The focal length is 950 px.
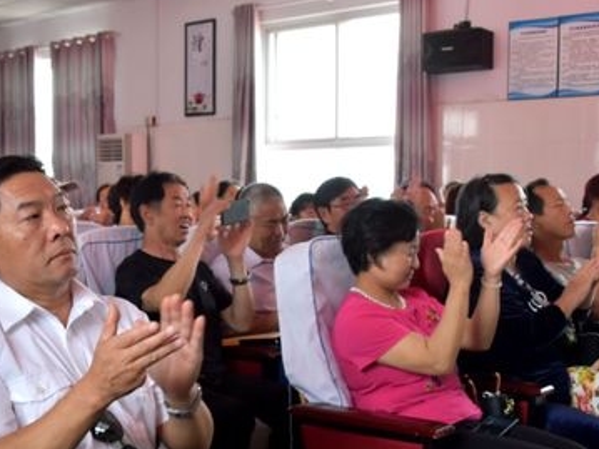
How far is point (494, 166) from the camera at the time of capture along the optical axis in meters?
6.88

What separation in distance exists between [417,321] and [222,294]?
101 centimetres

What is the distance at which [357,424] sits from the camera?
2.37 m

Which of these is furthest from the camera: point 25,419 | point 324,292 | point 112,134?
point 112,134

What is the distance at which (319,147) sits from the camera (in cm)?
792

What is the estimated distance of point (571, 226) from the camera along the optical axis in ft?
11.4

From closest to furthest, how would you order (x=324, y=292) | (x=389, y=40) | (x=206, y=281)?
(x=324, y=292)
(x=206, y=281)
(x=389, y=40)

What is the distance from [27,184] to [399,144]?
5.50m

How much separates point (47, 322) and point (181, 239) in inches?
63.3

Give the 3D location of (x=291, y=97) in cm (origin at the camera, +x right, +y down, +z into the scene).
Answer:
(-8, -106, 815)

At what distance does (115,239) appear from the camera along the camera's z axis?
355cm

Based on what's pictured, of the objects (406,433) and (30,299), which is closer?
(30,299)

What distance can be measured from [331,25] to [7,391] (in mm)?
6515

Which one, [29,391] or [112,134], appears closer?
[29,391]

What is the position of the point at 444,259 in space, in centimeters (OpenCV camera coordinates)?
(37, 9, 249)

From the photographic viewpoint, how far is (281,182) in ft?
26.9

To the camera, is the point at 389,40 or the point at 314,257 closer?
the point at 314,257

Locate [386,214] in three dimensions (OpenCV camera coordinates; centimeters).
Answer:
(23, -3, 260)

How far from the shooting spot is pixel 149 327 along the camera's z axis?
144 centimetres

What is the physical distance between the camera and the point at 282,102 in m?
8.18

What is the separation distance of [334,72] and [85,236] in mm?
4724

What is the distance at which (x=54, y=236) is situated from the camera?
1.80m

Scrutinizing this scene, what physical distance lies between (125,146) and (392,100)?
2.73 metres
